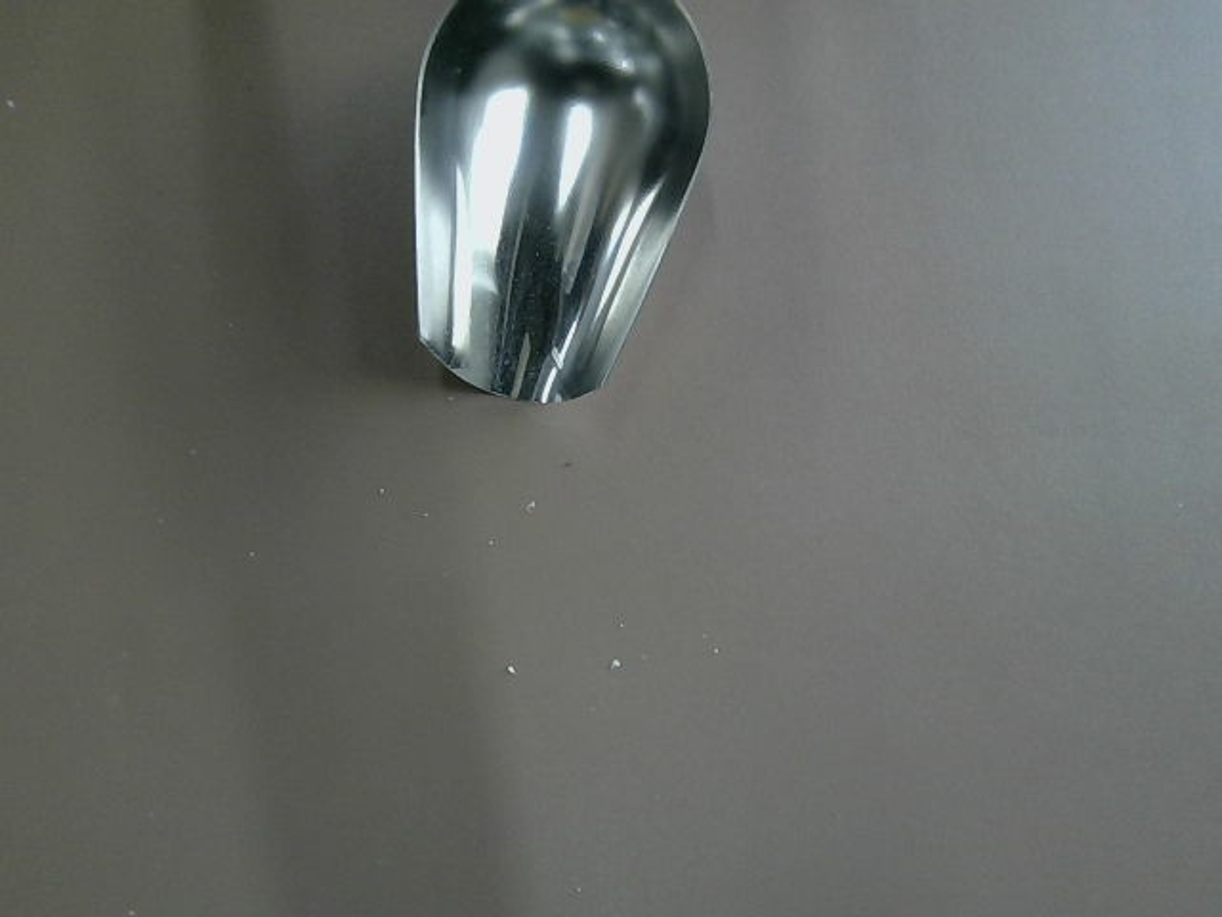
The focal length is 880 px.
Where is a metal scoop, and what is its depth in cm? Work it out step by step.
Position in the image: (562, 119)
Opposite edges: (417, 201), (682, 201)
Size in pixels = 682 - 417 = 265 px
True size ≈ 9.0 cm
Depth = focal length × true size / size in pixels = 880 × 9.0 / 265 = 29.9 cm
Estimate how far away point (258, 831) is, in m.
0.337
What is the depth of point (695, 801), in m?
0.339
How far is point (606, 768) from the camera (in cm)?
33.8
